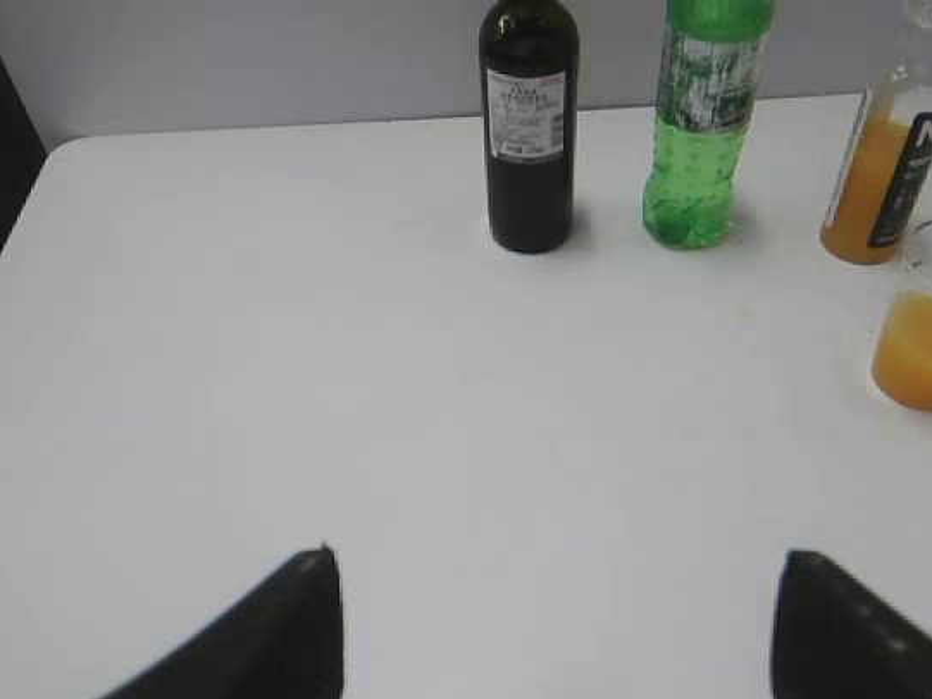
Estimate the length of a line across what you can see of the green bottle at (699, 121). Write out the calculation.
Actual span: about 5.6 cm
Endpoints: (656, 116), (746, 127)
Span in pixels = sqrt((746 - 656)^2 + (127 - 116)^2) = 91 px
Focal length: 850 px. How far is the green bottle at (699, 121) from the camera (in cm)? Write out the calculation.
Distance = focal length * actual span / span in pixels = 850 * 5.6 / 91 = 52.3 cm
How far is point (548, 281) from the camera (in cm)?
56.3
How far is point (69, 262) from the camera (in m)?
0.574
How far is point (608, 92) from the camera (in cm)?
70.5
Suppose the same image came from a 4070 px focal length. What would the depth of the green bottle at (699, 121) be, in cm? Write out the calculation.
Distance = focal length * actual span / span in pixels = 4070 * 5.6 / 91 = 250.5 cm
